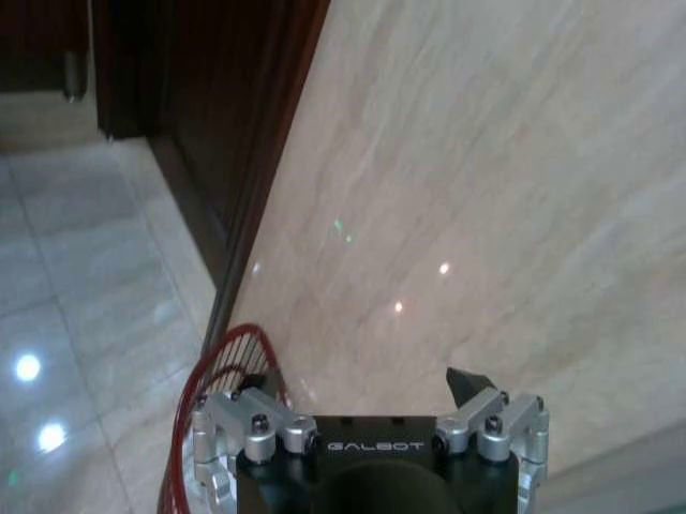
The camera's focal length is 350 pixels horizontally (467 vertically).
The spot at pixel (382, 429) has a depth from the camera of 138 millimeters.
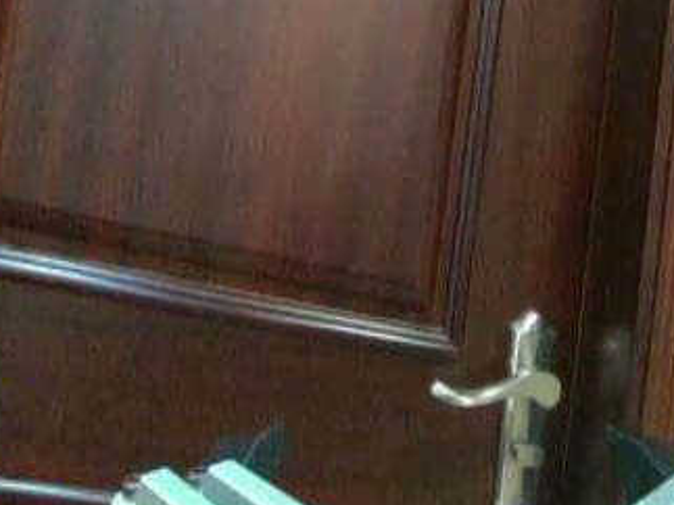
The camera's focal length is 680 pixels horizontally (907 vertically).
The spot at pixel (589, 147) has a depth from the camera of 622 millimeters.
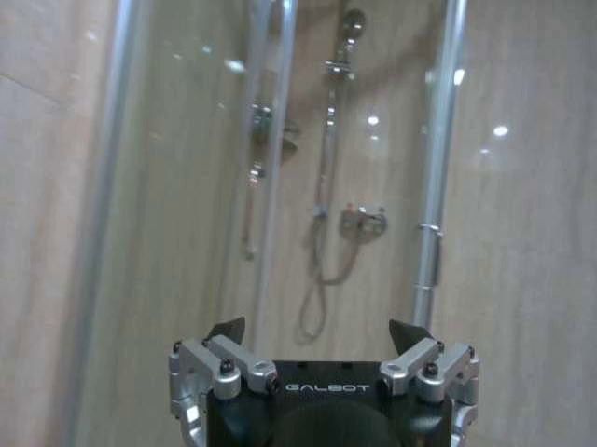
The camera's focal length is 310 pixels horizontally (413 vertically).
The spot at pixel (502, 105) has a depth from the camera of 1240 millimeters.
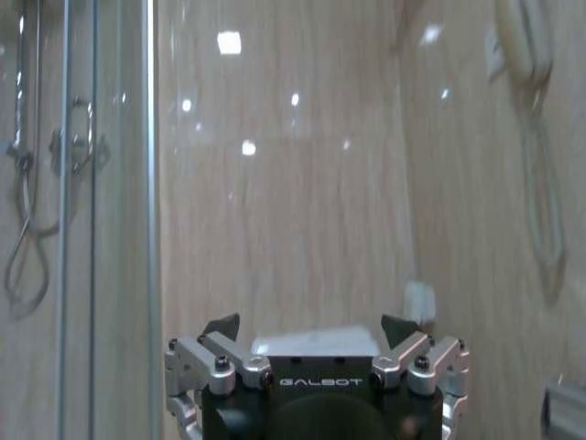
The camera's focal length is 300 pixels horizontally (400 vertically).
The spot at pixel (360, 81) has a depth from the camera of 1292 millimeters.
